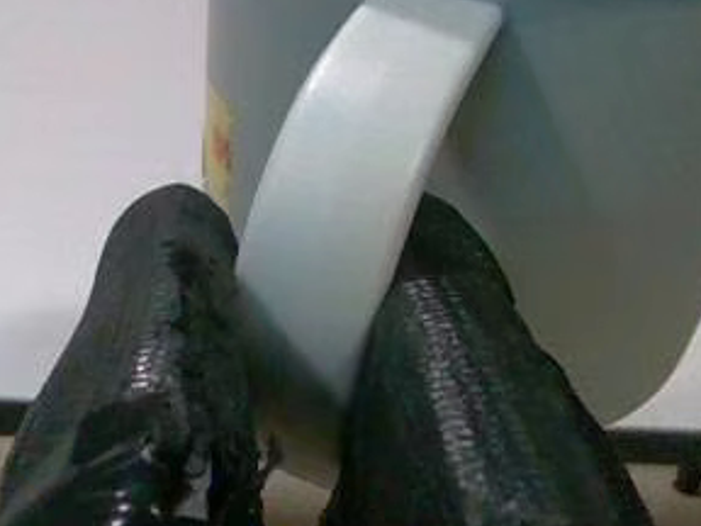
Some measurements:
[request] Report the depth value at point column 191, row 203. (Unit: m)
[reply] 0.08 meters
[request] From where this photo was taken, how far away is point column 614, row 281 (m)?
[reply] 0.12 meters
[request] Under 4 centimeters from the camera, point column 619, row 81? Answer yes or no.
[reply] no
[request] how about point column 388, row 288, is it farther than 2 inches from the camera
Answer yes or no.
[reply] yes
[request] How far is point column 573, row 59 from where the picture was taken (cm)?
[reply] 9 centimeters
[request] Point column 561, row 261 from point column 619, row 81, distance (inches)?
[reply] 1 inch
